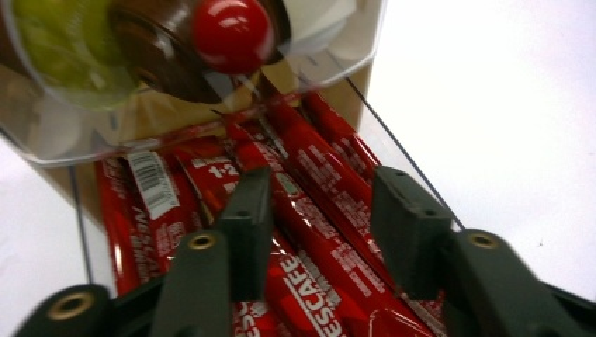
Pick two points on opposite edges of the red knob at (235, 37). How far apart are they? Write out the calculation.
Actual size ≈ 1.7 cm
Edge pixels: (191, 37), (273, 37)
Apparent size = 273 - 191 = 82 px
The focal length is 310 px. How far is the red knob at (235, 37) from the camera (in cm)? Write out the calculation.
Depth = focal length · actual size / apparent size = 310 · 1.7 / 82 = 6.4 cm
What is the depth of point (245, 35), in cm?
6.4
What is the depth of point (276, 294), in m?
0.105
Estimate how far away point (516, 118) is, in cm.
24.6
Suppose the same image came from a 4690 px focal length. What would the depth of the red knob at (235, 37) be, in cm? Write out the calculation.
Depth = focal length · actual size / apparent size = 4690 · 1.7 / 82 = 97.2 cm
